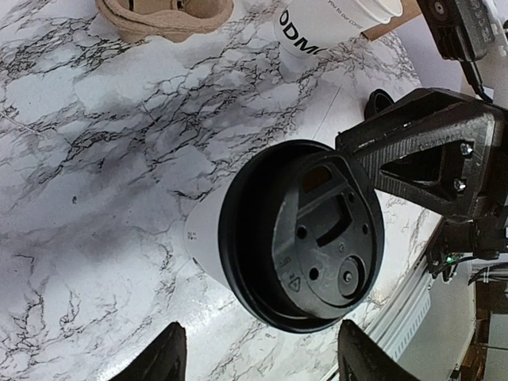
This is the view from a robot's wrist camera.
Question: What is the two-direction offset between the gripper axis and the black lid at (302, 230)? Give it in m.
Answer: Aligning the claw with the black lid at (302, 230) in the gripper's frame takes 0.016 m right and 0.033 m up.

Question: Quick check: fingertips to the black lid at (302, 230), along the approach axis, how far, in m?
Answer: I'd say 0.023 m.

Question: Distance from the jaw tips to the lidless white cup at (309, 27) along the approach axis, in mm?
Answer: About 219 mm.

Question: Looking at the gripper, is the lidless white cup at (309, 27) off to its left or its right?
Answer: Right!

